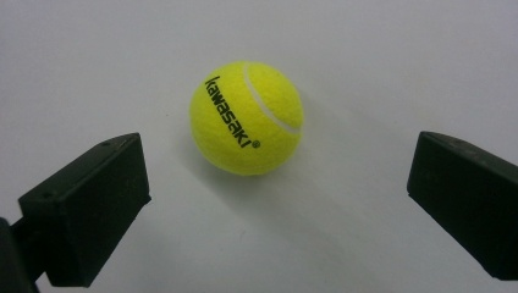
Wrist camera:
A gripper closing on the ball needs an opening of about 6.0 cm.
